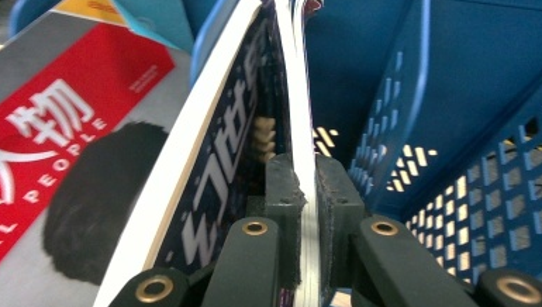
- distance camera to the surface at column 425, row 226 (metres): 0.277
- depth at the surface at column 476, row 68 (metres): 0.173
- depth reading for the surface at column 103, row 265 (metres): 0.188
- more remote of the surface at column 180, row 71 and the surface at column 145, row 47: surface at column 180, row 71
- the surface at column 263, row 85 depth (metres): 0.182
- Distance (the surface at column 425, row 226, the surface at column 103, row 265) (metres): 0.262
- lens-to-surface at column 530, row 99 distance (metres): 0.171
